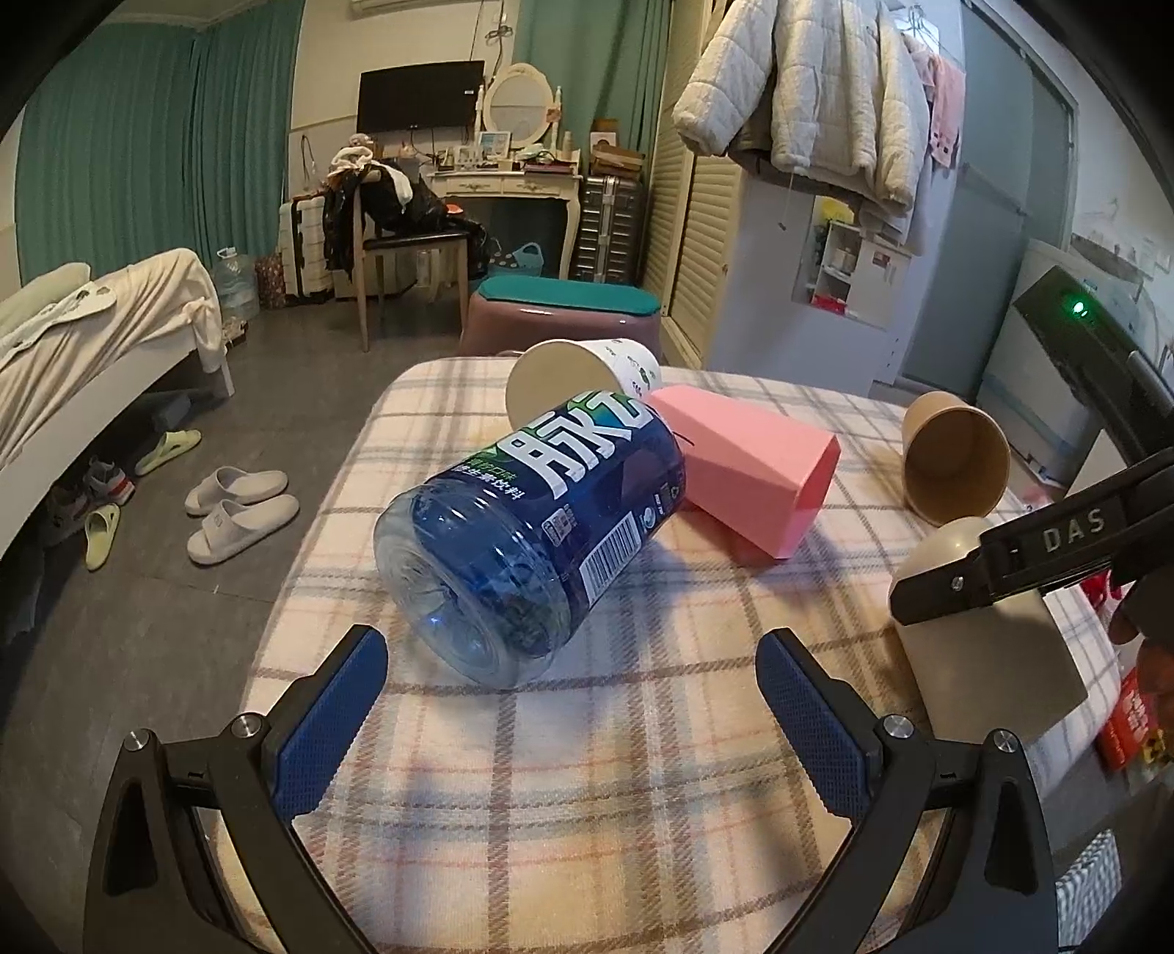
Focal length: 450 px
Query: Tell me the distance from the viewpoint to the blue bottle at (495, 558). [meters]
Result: It's roughly 0.113 meters from the lens.
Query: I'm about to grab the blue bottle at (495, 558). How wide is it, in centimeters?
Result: My estimate is 6.0 centimeters.
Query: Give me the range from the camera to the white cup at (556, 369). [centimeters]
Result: That's 21.8 centimeters.
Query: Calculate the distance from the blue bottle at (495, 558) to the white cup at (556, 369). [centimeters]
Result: Approximately 13.2 centimeters.
